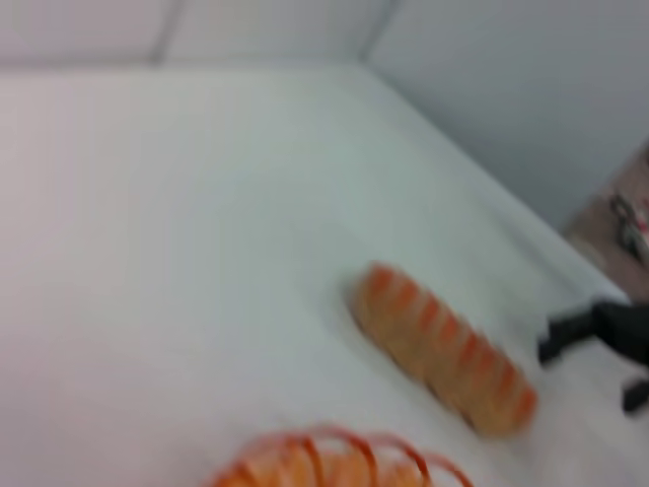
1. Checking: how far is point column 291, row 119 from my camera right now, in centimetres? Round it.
~58 cm
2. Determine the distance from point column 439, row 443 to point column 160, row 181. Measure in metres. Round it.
~0.24 m
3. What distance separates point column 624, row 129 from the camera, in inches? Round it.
~31 in
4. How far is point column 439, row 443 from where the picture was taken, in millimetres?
~364 mm
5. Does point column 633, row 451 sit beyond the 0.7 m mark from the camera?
no
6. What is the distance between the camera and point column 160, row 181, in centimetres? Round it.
~40 cm
